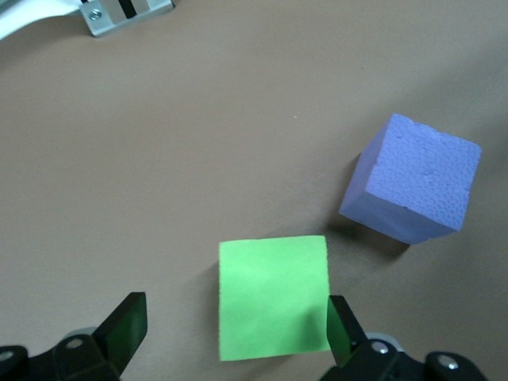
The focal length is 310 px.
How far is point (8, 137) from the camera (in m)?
0.255
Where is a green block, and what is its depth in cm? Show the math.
Position in the image: (274, 286)
Edge pixels: (269, 239), (276, 355)
Size in the image = √((276 − 269)² + (355 − 239)²) = 116 px
True size ≈ 5.8 cm
Distance = focal length × true size / size in the image = 310 × 5.8 / 116 = 15.5 cm
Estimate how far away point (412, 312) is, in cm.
21.3
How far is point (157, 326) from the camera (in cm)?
21.1
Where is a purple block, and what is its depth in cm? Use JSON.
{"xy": [408, 190], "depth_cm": 17.9}
